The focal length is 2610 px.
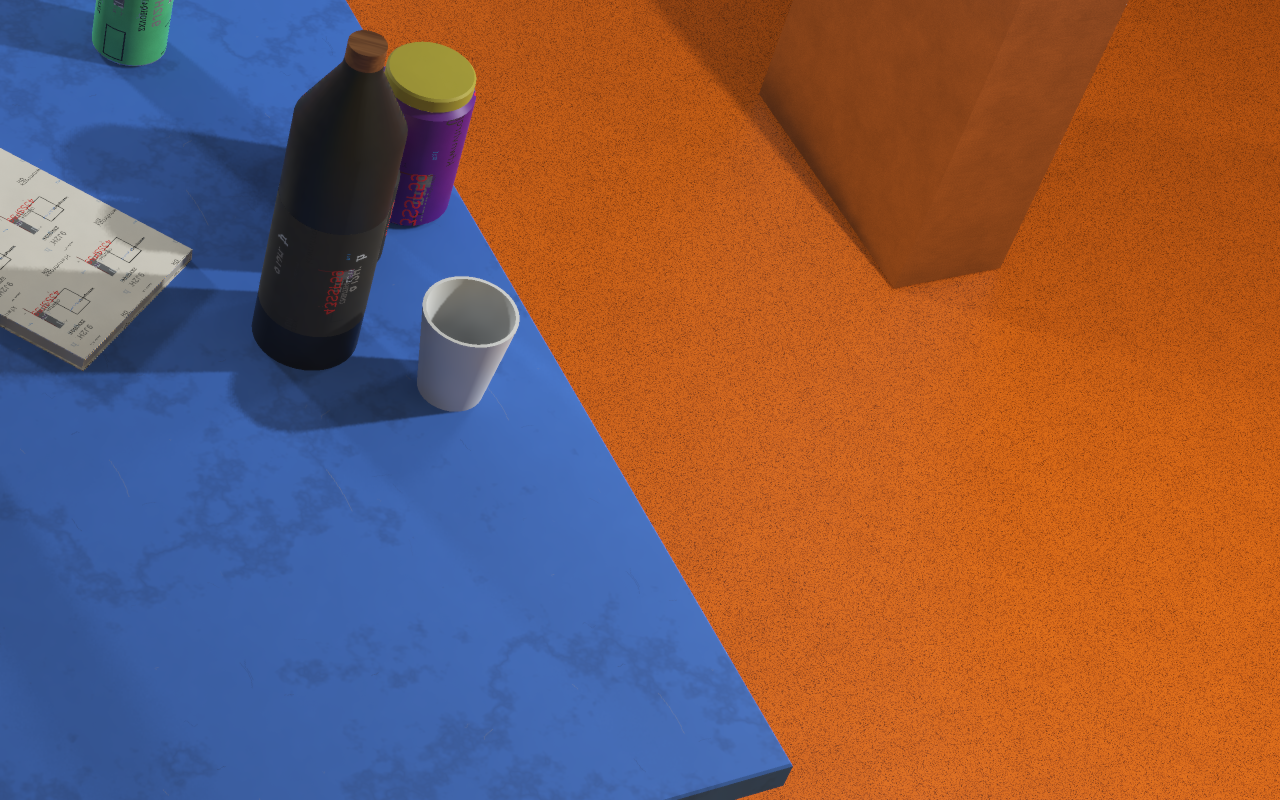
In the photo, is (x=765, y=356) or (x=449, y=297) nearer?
(x=449, y=297)

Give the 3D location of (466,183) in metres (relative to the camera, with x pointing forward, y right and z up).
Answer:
(3.411, -0.227, 0.283)

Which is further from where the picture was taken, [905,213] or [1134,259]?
[1134,259]

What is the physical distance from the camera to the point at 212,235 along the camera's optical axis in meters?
2.20

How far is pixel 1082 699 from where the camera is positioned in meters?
3.06

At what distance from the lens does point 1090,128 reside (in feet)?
12.54

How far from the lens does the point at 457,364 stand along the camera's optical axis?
6.828 feet

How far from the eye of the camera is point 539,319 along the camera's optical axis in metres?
3.27

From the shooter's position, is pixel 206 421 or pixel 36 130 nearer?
pixel 206 421

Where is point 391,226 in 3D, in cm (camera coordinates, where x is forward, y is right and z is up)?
(226.4, -21.5, 15.0)

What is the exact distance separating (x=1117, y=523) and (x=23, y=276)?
1.63 metres

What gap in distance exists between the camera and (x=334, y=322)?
6.857ft

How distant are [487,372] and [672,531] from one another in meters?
1.01

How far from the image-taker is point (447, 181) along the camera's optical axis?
7.365ft

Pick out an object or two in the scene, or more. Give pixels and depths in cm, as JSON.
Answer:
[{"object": "bottle", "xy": [331, 211], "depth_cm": 199.8}, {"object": "cup", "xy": [463, 340], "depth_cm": 215.1}]

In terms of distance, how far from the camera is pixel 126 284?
6.959 ft

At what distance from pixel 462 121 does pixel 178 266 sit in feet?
0.87

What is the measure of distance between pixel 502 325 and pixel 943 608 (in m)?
1.14
